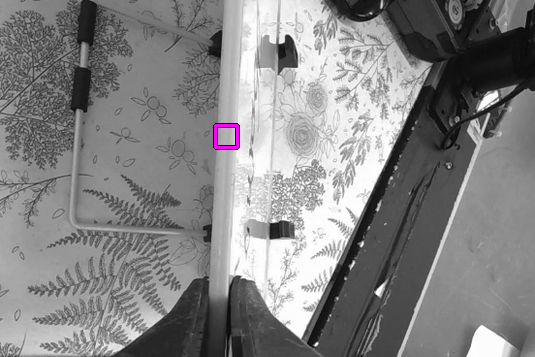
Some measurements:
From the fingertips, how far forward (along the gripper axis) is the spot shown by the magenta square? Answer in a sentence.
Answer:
It's 20 millimetres.
